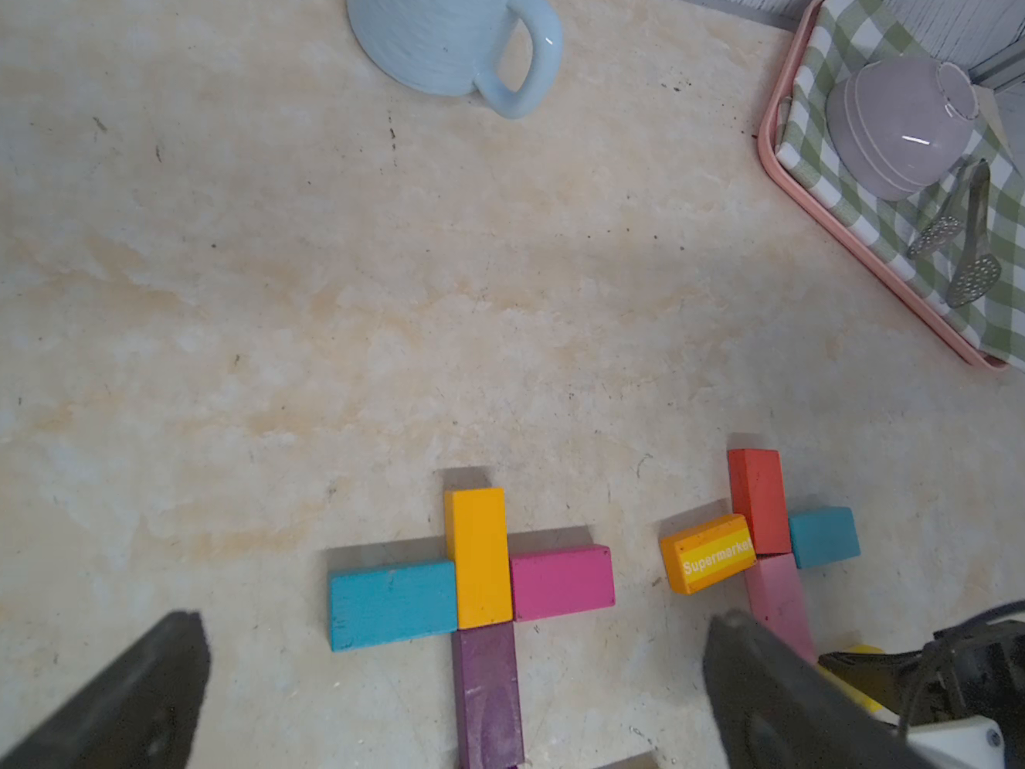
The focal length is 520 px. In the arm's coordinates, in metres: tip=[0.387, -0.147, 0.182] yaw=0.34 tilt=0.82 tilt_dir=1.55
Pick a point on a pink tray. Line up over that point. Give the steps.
Pink tray: at (781, 178)
Spot straight below the gripper: (312, 540)
Gap right in the image: about 0.343 m
Gap up in the image: about 0.240 m
Image right, in the arm's axes = (cos(yaw), sin(yaw)) = (cos(0.34), sin(0.34)) = (0.943, 0.333)
Image up, in the arm's axes = (-sin(yaw), cos(yaw)) = (-0.333, 0.943)
Move = gap right * image right + gap up * image up = 0.343 * (0.943, 0.333) + 0.240 * (-0.333, 0.943) = (0.244, 0.341) m
New position = tip + move = (0.387, -0.147) + (0.244, 0.341) = (0.631, 0.194) m
Length of the move = sqrt(0.244^2 + 0.341^2) = 0.419 m
Lined up to begin with (within 0.02 m)? 0.419 >= 0.02, so no
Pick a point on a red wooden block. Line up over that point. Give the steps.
Red wooden block: at (755, 471)
Spot straight below the gripper: (312, 540)
Gap right in the image: about 0.270 m
Gap up in the image: about 0.032 m
Image right, in the arm's axes = (cos(yaw), sin(yaw)) = (cos(0.34), sin(0.34)) = (0.943, 0.333)
Image up, in the arm's axes = (-sin(yaw), cos(yaw)) = (-0.333, 0.943)
Move = gap right * image right + gap up * image up = 0.270 * (0.943, 0.333) + 0.032 * (-0.333, 0.943) = (0.244, 0.120) m
New position = tip + move = (0.387, -0.147) + (0.244, 0.120) = (0.631, -0.027) m
Length of the move = sqrt(0.244^2 + 0.120^2) = 0.272 m
Lined up to begin with (within 0.02 m)? 0.272 >= 0.02, so no
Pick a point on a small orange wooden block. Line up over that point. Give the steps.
Small orange wooden block: at (709, 551)
Spot straight below the gripper: (312, 540)
Gap right in the image: about 0.225 m
Gap up in the image: about -0.011 m
Image right, in the arm's axes = (cos(yaw), sin(yaw)) = (cos(0.34), sin(0.34)) = (0.943, 0.333)
Image up, in the arm's axes = (-sin(yaw), cos(yaw)) = (-0.333, 0.943)
Move = gap right * image right + gap up * image up = 0.225 * (0.943, 0.333) + (-0.011) * (-0.333, 0.943) = (0.216, 0.065) m
New position = tip + move = (0.387, -0.147) + (0.216, 0.065) = (0.603, -0.082) m
Length of the move = sqrt(0.216^2 + 0.065^2) = 0.226 m
Lined up to begin with (within 0.02 m)? 0.226 >= 0.02, so no
